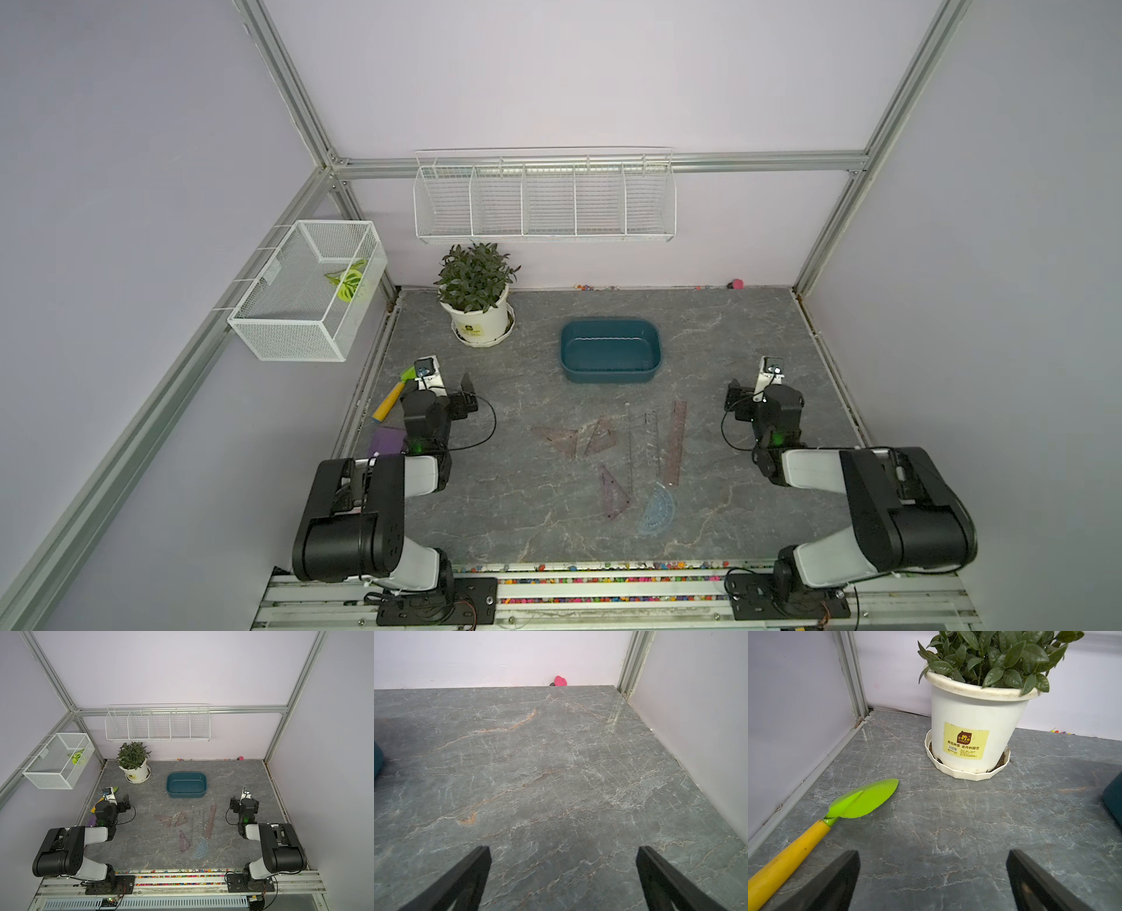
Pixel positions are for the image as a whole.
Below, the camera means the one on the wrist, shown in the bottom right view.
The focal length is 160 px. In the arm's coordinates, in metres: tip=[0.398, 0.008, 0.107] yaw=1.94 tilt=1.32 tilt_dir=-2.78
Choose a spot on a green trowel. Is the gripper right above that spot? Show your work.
Green trowel: pixel (862, 800)
Where the gripper would land: (924, 898)
Offset right in the image: about -0.086 m
Offset up in the image: about 0.093 m
Image right, in the arm's axes = (cos(yaw), sin(yaw)) = (cos(1.94), sin(1.94)) = (-0.361, 0.933)
Image up, in the arm's axes = (-sin(yaw), cos(yaw)) = (-0.933, -0.361)
Move = offset right * image right + offset up * image up = -0.086 * (-0.361, 0.933) + 0.093 * (-0.933, -0.361) = (-0.056, -0.114) m
Goal = tip + move = (0.398, 0.008) + (-0.056, -0.114) = (0.342, -0.106) m
Length of the move = sqrt((-0.056)^2 + (-0.114)^2) = 0.127 m
Lined up (within 0.02 m)? 0.127 >= 0.02, so no
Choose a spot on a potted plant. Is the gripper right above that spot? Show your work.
Potted plant: pixel (970, 727)
Where the gripper would land: (924, 898)
Offset right in the image: about 0.054 m
Offset up in the image: about 0.153 m
Image right, in the arm's axes = (cos(yaw), sin(yaw)) = (cos(1.94), sin(1.94)) = (-0.361, 0.933)
Image up, in the arm's axes = (-sin(yaw), cos(yaw)) = (-0.933, -0.361)
Move = offset right * image right + offset up * image up = 0.054 * (-0.361, 0.933) + 0.153 * (-0.933, -0.361) = (-0.162, -0.005) m
Goal = tip + move = (0.398, 0.008) + (-0.162, -0.005) = (0.236, 0.003) m
Length of the move = sqrt((-0.162)^2 + (-0.005)^2) = 0.162 m
Lined up (within 0.02 m)? 0.162 >= 0.02, so no
